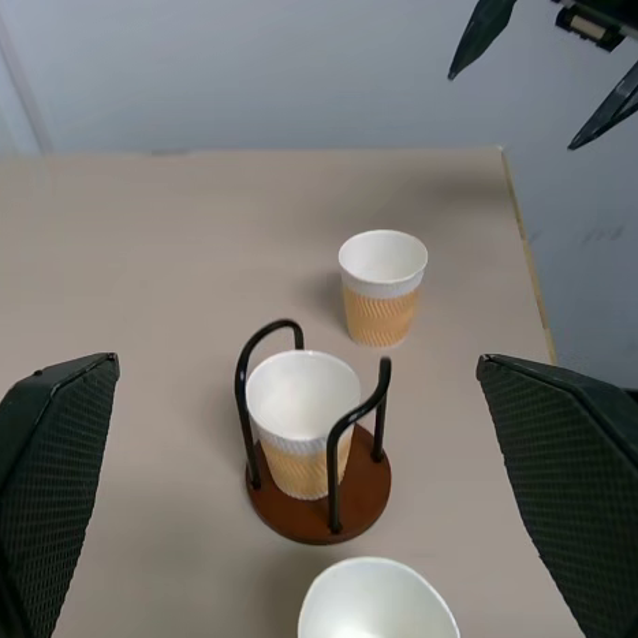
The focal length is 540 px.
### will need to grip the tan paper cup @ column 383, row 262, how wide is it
Probably around 59 millimetres.

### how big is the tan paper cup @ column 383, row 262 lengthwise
Roughly 98 millimetres.

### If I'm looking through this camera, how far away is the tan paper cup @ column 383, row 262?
Depth: 468 millimetres.

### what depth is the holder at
About 352 millimetres from the camera.

